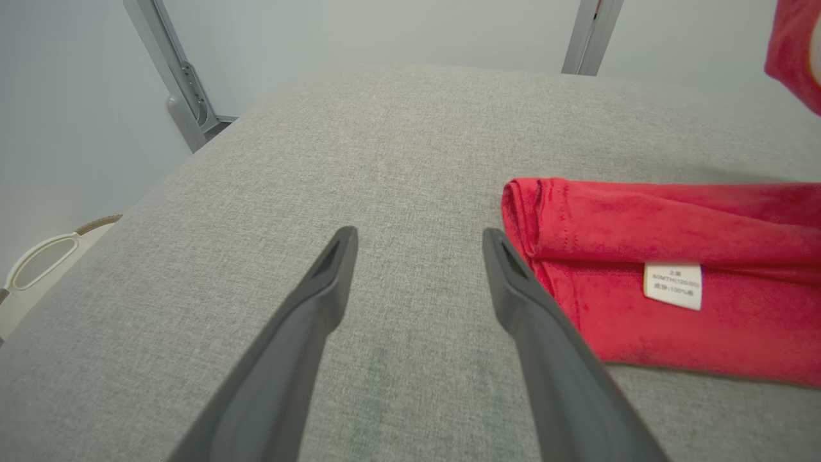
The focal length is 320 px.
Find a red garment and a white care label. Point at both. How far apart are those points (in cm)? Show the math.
Red garment: at (588, 228), depth ≈ 15.5 cm
White care label: at (671, 280), depth ≈ 15.5 cm
Gap across the image ≈ 5.1 cm
Depth gap = 15.5 - 15.5 = 0.0 cm
Distance = sqrt(gap across the image^2 + depth gap^2) = sqrt(5.1^2 + 0.0^2) = 5.1 cm
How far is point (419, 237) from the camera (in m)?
0.189
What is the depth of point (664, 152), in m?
0.237
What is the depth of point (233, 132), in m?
0.316
